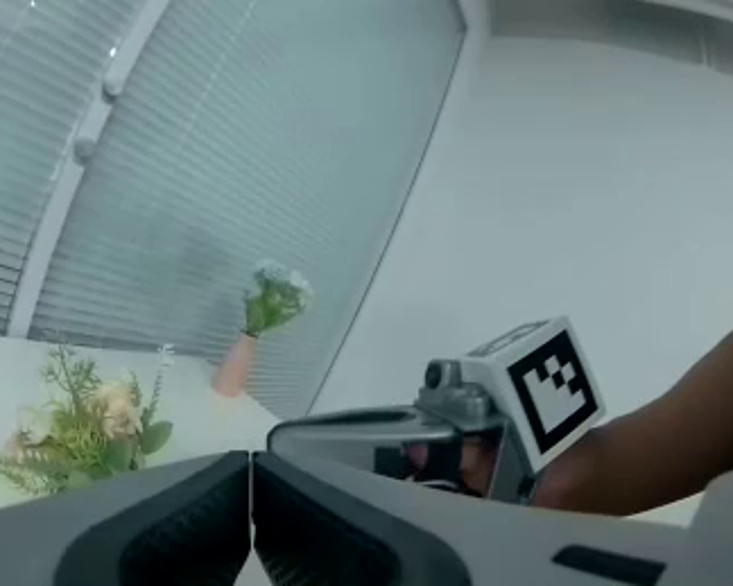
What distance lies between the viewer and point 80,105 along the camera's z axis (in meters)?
0.352

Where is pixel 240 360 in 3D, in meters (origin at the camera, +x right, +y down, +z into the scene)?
(-0.233, 0.133, 0.615)

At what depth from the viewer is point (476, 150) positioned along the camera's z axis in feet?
4.749

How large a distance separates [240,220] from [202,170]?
0.492 feet

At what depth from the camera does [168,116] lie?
480 millimetres

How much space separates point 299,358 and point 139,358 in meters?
0.617

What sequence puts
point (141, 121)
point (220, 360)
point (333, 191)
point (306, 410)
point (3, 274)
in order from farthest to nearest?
point (306, 410) → point (333, 191) → point (220, 360) → point (141, 121) → point (3, 274)

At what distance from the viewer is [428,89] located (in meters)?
1.216

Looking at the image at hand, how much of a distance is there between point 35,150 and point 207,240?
14.62 inches

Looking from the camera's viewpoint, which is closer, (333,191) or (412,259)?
(333,191)

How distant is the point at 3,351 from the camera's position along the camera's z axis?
0.293 m

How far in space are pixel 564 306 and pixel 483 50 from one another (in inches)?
49.32

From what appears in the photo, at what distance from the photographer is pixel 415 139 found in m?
1.240

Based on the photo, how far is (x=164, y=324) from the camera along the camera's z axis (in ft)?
2.026

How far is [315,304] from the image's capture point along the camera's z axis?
1.065m

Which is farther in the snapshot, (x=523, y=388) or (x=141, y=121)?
(x=141, y=121)

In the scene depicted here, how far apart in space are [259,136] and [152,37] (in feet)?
0.972

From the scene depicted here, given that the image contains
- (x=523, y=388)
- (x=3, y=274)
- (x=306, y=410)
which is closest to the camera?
(x=523, y=388)

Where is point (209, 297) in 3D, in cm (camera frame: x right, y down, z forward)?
(-34.3, 1.1, 69.9)

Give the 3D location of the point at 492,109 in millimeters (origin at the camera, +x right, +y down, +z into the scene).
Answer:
(601, -801, 1483)

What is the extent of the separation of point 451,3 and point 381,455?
5.407 ft

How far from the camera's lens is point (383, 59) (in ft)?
3.069

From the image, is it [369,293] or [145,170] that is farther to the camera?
[369,293]
